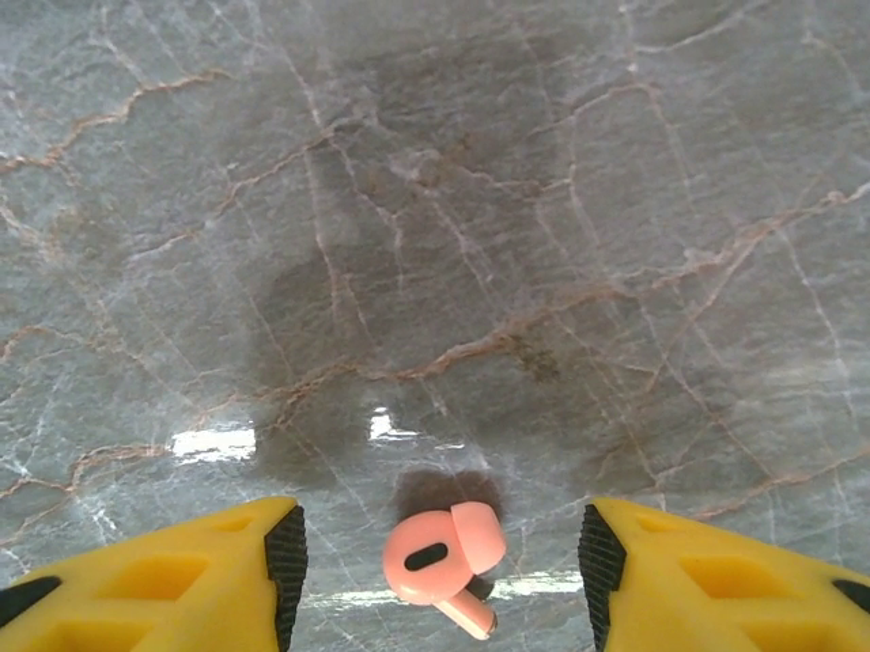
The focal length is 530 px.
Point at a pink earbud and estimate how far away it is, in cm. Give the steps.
Position in the image: (442, 554)
Edge pixels: (384, 559), (485, 571)
Size in pixels = √((485 - 384)² + (571 - 559)²) = 102 px
Actual size ≈ 1.8 cm
Depth = focal length × actual size / size in pixels = 530 × 1.8 / 102 = 9.4 cm
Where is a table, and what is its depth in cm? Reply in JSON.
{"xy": [408, 204], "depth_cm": 8.3}
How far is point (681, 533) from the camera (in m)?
0.075
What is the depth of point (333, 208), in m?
0.084
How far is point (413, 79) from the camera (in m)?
0.077
